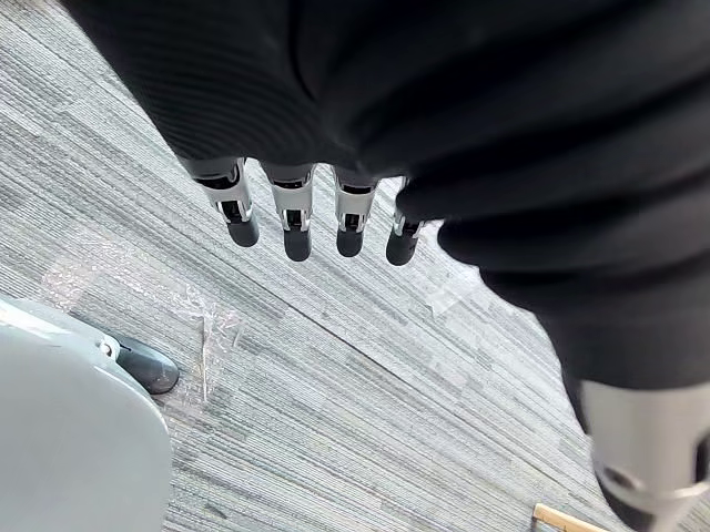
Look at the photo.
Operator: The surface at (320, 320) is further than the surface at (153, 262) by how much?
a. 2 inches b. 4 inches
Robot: b
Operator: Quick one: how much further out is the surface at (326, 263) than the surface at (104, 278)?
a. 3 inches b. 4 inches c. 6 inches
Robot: c
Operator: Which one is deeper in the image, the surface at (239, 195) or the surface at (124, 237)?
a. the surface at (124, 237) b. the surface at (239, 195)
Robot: a
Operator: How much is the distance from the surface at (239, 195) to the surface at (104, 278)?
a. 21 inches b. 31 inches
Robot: a
